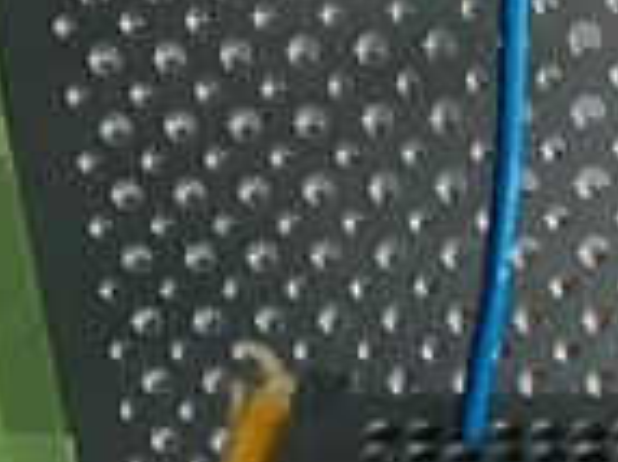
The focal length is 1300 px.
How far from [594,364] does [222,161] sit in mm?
124

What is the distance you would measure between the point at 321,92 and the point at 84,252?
0.09 metres

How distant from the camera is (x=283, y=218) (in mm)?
386

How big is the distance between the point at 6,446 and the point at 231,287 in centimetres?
10.0

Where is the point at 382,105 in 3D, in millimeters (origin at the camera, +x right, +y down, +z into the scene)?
(21, -35, 366)

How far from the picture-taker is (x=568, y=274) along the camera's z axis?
14.31 inches

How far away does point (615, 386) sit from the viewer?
0.37 meters

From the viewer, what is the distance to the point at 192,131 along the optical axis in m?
0.39

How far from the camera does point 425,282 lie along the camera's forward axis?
378mm

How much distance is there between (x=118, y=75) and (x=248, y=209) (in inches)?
2.09

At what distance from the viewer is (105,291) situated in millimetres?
410

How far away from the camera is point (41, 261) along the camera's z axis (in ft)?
1.36

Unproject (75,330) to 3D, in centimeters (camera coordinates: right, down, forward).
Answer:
(-7.2, 3.1, 41.7)

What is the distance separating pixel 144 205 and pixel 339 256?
6.1cm

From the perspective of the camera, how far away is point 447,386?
0.38 metres

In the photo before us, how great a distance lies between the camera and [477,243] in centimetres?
37.0

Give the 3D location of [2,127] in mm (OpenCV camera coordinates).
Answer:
(-90, -31, 405)

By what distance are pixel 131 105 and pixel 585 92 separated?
0.435ft
